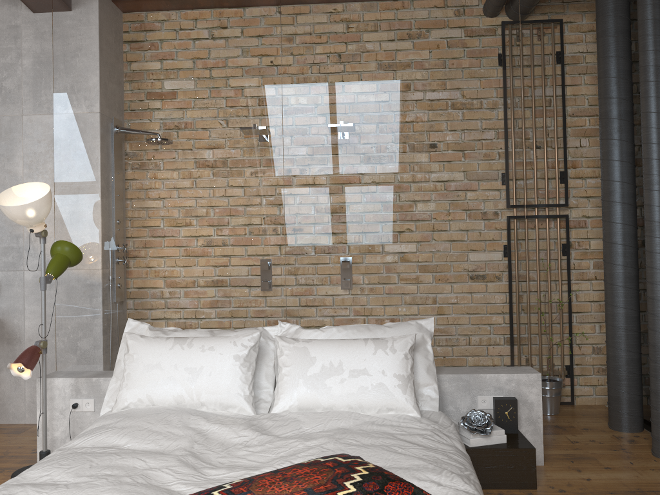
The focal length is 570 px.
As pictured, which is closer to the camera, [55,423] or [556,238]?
[55,423]

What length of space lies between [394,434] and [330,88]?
2021mm

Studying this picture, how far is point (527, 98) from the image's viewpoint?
169 inches

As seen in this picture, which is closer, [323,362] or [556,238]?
[323,362]

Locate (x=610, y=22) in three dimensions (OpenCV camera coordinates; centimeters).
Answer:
(181, -145, 368)

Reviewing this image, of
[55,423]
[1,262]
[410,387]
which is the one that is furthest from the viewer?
[1,262]

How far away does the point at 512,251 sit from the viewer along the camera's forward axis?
3.32 m

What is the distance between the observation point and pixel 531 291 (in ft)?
14.0

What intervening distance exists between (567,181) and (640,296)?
98cm

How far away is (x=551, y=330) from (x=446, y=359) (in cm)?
134

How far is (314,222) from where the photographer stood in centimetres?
339

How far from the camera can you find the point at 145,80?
3464mm

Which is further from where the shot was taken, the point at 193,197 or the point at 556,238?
the point at 556,238

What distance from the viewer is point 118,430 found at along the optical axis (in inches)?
97.5

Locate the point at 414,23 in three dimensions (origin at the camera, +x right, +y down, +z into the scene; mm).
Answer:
(501, -1324, 3378)

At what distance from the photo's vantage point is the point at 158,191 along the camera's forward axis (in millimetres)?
3447

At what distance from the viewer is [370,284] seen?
336cm

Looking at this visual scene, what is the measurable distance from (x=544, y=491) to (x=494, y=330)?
35.3 inches

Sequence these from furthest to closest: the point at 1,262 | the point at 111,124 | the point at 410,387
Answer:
the point at 1,262, the point at 111,124, the point at 410,387

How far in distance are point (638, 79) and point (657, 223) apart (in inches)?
46.3

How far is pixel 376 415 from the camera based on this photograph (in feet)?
8.82

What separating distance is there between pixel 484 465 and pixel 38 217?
8.40ft

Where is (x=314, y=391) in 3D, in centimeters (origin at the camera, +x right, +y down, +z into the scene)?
(-8, 69, 273)
